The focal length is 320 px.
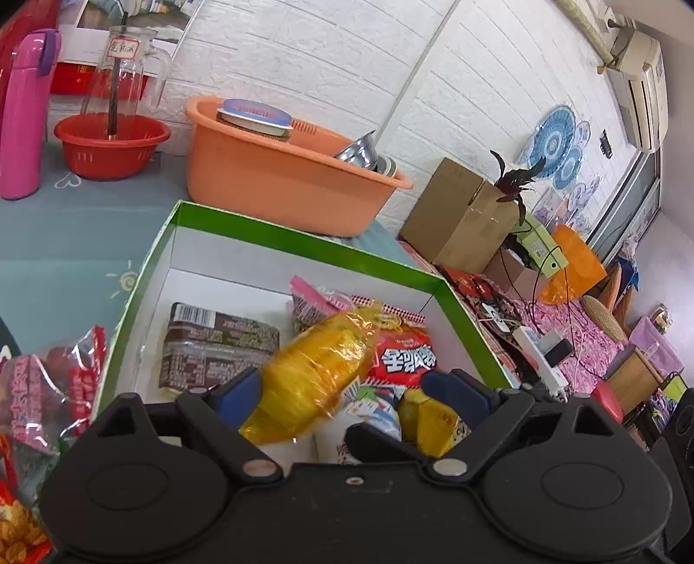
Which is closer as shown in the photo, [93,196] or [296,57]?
[93,196]

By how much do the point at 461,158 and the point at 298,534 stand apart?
0.890 m

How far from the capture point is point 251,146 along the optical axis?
0.965 ft

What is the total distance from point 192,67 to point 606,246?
2.747m

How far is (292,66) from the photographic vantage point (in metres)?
0.449

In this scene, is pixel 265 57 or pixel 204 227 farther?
pixel 265 57

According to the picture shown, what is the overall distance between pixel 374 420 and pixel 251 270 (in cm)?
16.9

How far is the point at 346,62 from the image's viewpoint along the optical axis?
1.577ft

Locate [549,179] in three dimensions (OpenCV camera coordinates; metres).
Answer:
(0.753, -0.456, 1.029)

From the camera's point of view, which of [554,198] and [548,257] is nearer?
[548,257]

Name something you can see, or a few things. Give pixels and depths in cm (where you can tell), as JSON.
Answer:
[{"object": "pink flask", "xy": [26, 113]}, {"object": "cardboard carton", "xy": [459, 213], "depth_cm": 71.5}, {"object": "orange basin", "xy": [282, 182], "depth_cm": 34.1}, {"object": "yellow packet", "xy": [312, 369], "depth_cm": 14.9}, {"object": "green-rimmed box", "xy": [303, 242], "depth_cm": 27.3}, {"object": "red bowl", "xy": [110, 143], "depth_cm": 26.1}]

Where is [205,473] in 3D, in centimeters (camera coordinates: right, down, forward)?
(-3.1, 3.6, 5.5)

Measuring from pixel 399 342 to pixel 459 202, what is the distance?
55.1cm

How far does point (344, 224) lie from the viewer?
17.15 inches

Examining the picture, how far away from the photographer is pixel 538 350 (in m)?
0.642

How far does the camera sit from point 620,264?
2.108 meters

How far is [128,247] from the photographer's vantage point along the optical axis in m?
0.247

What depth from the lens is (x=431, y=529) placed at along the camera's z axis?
0.142 feet
